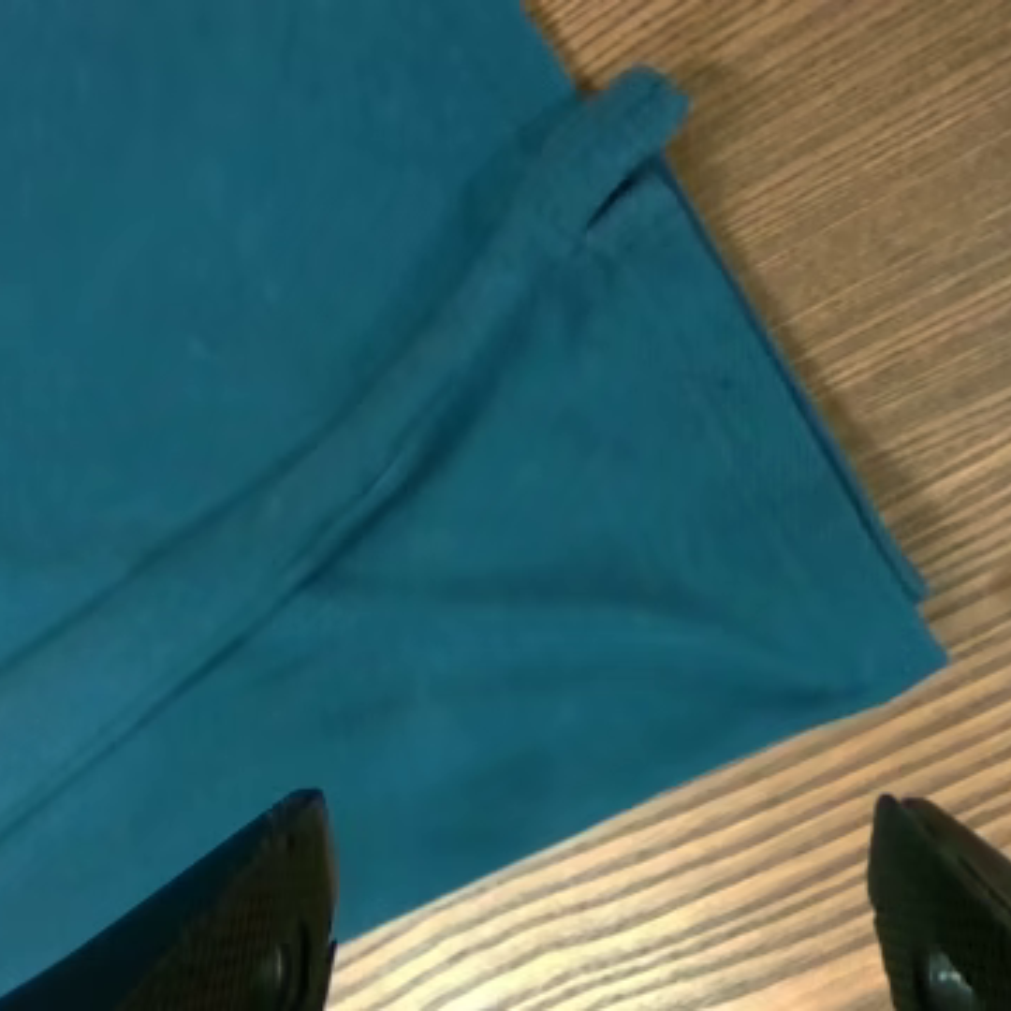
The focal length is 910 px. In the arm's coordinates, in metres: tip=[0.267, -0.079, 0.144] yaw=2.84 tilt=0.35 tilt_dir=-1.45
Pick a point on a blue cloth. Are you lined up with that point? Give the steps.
Blue cloth: at (290, 476)
Going straight down, the gripper lands at: (711, 571)
Gap right in the picture: about -0.124 m
Gap up in the picture: about 0.023 m
Picture right, in the arm's axes = (cos(yaw), sin(yaw)) = (cos(2.84), sin(2.84)) = (-0.955, 0.297)
Picture up, in the arm's axes = (-sin(yaw), cos(yaw)) = (-0.297, -0.955)
Move = gap right * picture right + gap up * picture up = -0.124 * (-0.955, 0.297) + 0.023 * (-0.297, -0.955) = (0.112, -0.059) m
Target = tip + move = (0.267, -0.079) + (0.112, -0.059) = (0.379, -0.138) m
Distance to move = sqrt(0.112^2 + (-0.059)^2) = 0.127 m
Lined up (within 0.02 m)? 0.127 >= 0.02, so no
